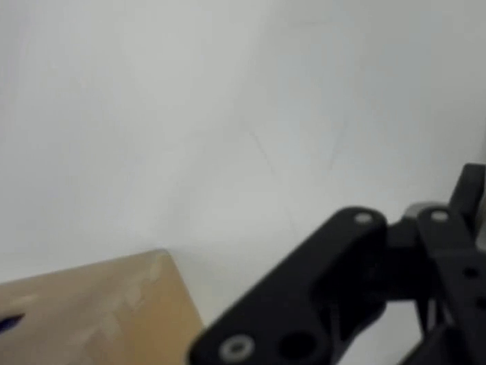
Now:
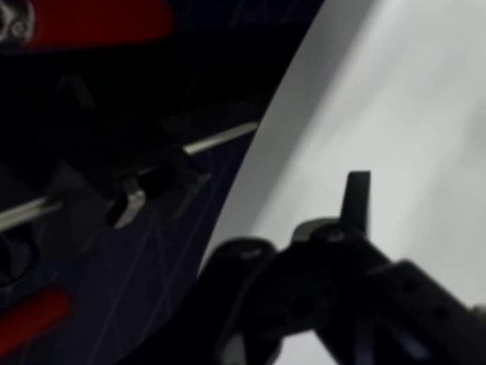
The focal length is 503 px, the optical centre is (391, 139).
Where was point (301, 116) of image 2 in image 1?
out of view
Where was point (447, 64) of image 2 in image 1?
out of view
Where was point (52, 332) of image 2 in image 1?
out of view
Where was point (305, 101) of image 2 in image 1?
out of view
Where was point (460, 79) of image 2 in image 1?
out of view
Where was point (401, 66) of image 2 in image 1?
out of view
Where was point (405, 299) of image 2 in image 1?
on the gripper
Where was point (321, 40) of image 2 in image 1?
out of view
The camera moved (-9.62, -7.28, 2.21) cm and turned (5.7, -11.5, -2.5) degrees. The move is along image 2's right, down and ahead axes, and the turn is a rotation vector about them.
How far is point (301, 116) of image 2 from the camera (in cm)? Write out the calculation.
Match in image 1: out of view, so can't triangulate
Estimated depth ≈ 23.0 cm
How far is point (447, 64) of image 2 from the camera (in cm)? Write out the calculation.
Match in image 1: out of view, so can't triangulate
Estimated depth ≈ 20.6 cm
